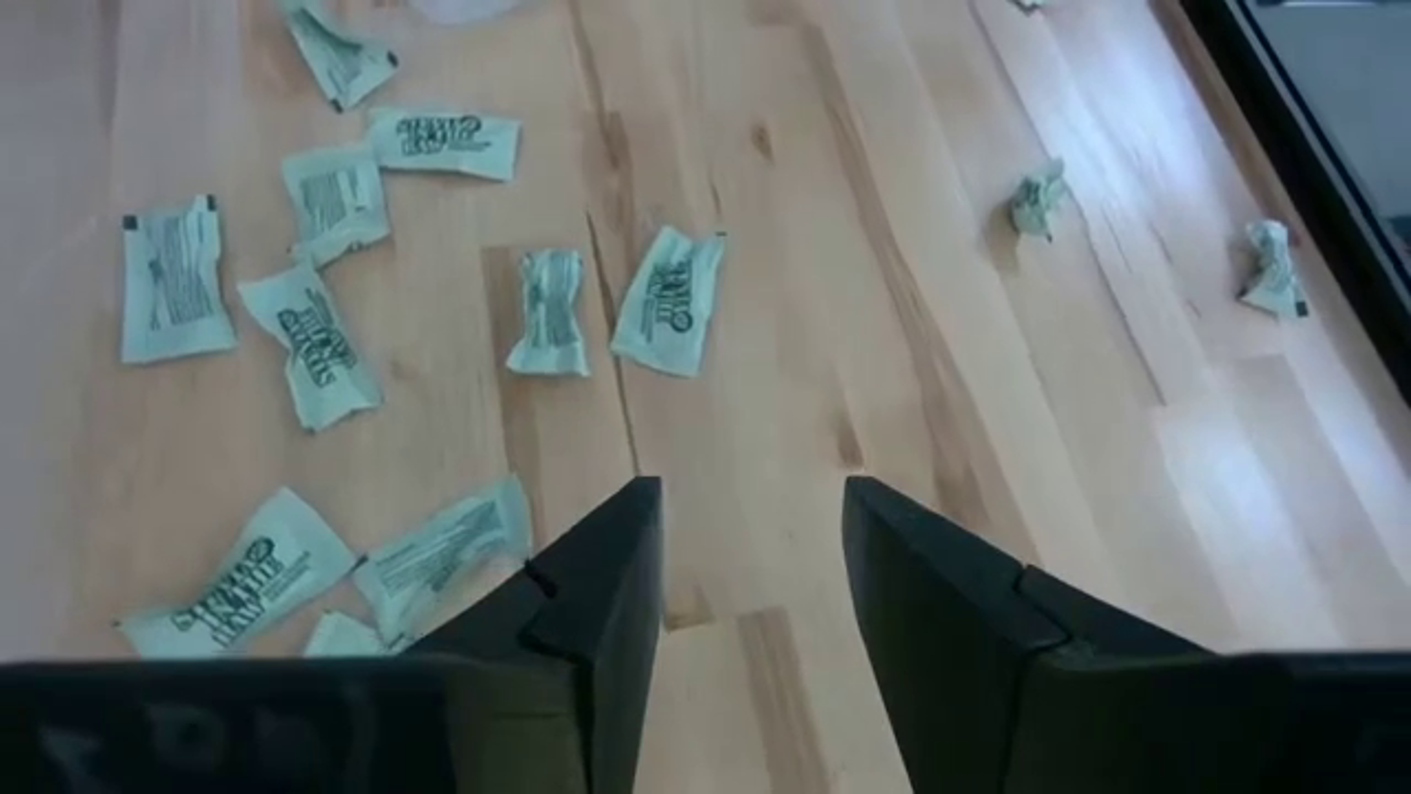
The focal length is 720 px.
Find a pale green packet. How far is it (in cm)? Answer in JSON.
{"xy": [179, 327], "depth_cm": 24.7}
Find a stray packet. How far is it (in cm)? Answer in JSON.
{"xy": [424, 140], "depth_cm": 28.8}
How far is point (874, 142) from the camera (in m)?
0.333
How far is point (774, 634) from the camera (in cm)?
24.7
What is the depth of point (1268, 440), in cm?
30.9
